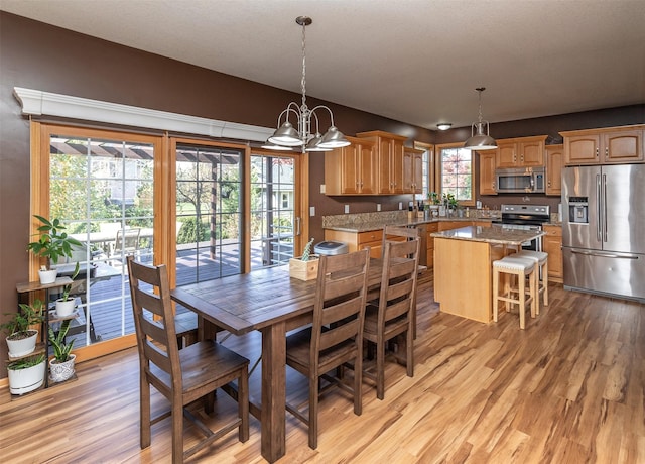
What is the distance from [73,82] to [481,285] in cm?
427

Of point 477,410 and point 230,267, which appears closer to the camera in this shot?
point 477,410

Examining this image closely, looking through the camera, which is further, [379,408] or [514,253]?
[514,253]

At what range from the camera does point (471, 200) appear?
6887 mm

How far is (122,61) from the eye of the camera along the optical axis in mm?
3074

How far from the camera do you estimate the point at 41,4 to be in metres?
2.45

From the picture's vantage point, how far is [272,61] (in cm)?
345

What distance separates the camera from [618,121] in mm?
5289

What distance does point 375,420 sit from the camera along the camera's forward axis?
2.21 meters

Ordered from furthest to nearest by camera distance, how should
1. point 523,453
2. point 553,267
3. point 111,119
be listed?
1. point 553,267
2. point 111,119
3. point 523,453

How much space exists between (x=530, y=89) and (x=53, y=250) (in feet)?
17.2

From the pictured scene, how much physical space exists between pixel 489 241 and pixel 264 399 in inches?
112

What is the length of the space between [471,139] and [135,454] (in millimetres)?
4145

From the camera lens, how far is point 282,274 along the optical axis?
2.72m

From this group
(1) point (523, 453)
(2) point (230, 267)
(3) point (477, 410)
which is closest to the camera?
(1) point (523, 453)

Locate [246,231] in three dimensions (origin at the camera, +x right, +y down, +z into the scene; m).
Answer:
(-0.87, -0.01, 4.05)

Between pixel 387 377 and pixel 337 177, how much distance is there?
9.38 ft

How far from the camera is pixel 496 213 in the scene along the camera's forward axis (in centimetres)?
651

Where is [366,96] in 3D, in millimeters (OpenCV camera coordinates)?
(584, -1806, 4695)

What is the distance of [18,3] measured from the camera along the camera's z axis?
2438 millimetres

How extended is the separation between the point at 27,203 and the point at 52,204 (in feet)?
0.56

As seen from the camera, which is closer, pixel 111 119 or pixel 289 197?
pixel 111 119

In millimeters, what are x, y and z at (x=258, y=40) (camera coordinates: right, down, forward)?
(-547, -1631, 3010)
